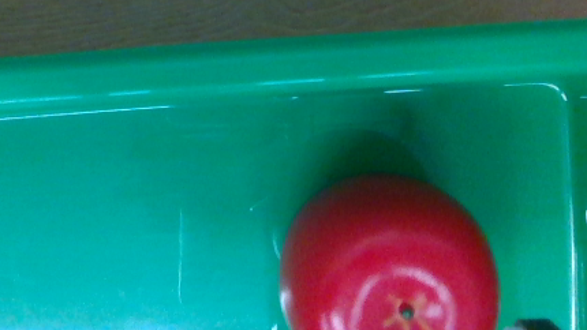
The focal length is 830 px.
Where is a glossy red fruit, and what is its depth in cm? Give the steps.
Location: (389, 274)
Edge pixels: (281, 267), (494, 267)
Apparent size = 494 − 281 = 213 px
Real size ≈ 7.2 cm
Distance from the camera = focal length × real size ÷ apparent size = 830 × 7.2 ÷ 213 = 28.1 cm
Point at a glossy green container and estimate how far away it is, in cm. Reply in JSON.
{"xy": [96, 206], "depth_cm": 33.3}
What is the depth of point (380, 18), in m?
0.333
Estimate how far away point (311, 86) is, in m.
0.203
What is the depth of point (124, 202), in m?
0.333
